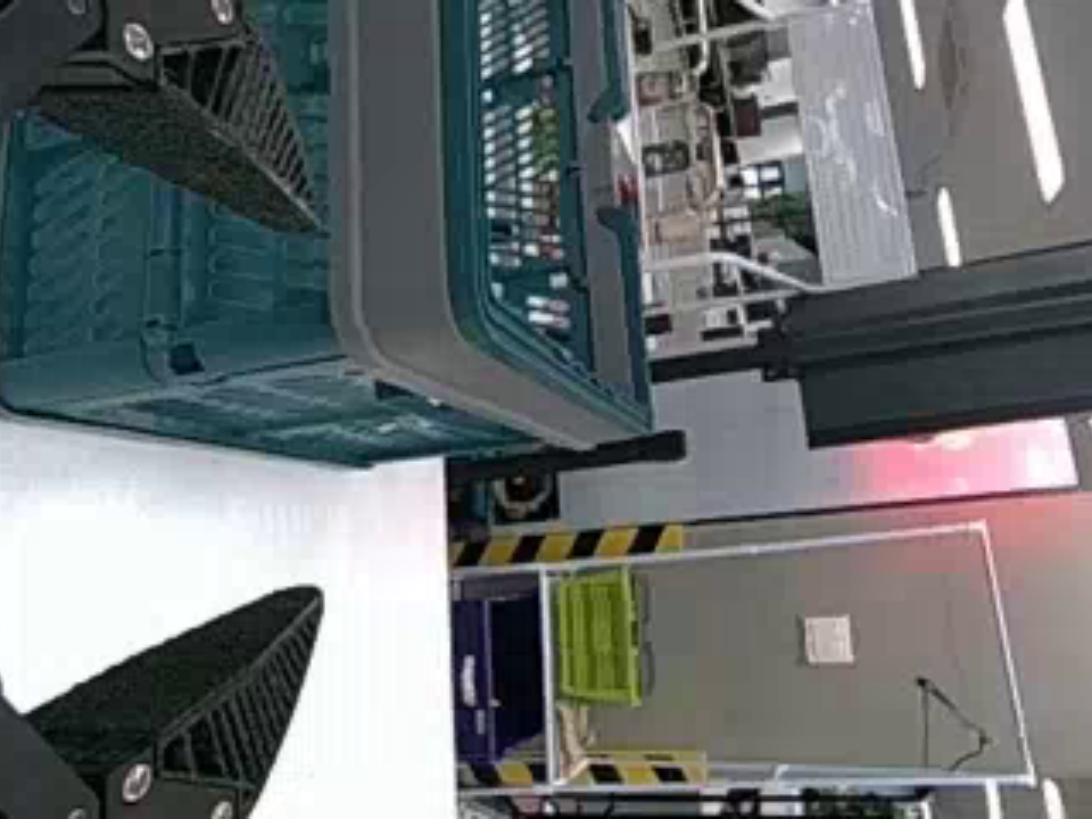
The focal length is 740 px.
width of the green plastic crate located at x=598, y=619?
Approximately 21.2cm.
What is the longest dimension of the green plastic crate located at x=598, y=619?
I'd guess 31.1cm.
